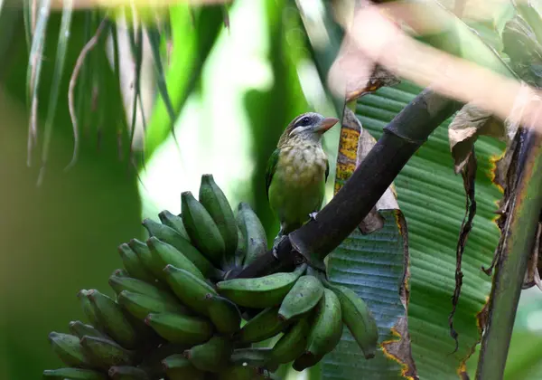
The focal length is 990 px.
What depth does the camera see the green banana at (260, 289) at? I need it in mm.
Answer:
~1018 mm.
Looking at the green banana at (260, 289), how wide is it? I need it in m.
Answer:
~0.032 m.
